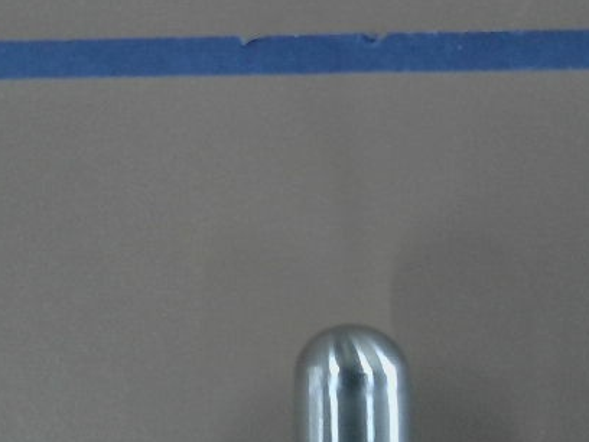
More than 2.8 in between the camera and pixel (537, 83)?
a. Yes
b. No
a. Yes
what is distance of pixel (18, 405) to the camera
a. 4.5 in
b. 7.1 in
b. 7.1 in
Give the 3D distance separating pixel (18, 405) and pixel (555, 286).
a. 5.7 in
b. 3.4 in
a. 5.7 in
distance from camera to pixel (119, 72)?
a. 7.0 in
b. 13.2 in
a. 7.0 in
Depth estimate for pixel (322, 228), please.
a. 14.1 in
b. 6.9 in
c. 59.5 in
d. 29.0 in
b. 6.9 in
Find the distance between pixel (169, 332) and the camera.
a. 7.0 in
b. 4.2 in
a. 7.0 in
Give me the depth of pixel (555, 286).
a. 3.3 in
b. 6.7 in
b. 6.7 in
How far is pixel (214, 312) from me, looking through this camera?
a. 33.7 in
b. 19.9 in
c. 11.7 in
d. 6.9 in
d. 6.9 in
